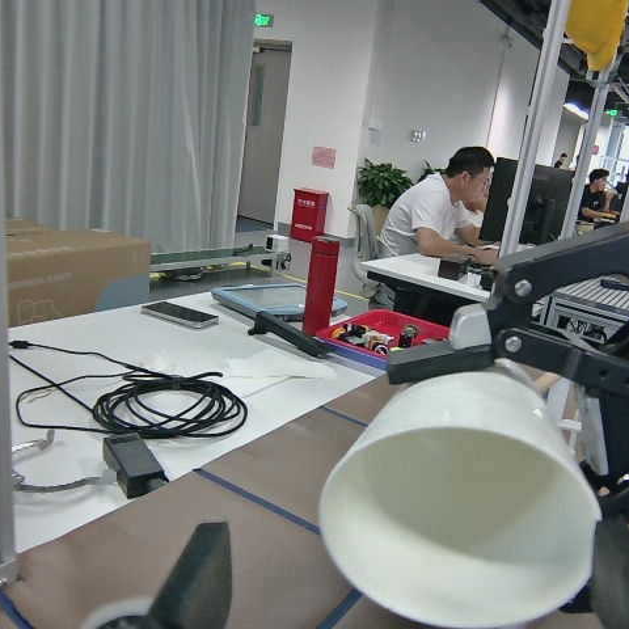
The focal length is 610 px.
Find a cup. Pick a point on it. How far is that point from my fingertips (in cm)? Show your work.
Where the fingertips would meet: at (418, 535), depth: about 16.0 cm
Cup: at (460, 511), depth: about 20.0 cm
Ahead = object depth - fingertip depth = 20.0 - 16.0 = 4.0 cm
Right of the fingertips: about 1.7 cm
Down from the fingertips: about 0.7 cm
Distance = sqrt(ahead^2 + right^2 + down^2) = sqrt(4.0^2 + 1.7^2 + 0.7^2) = 4.4 cm
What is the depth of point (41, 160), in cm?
340.5
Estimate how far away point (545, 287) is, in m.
0.217
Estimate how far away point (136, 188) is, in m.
3.969
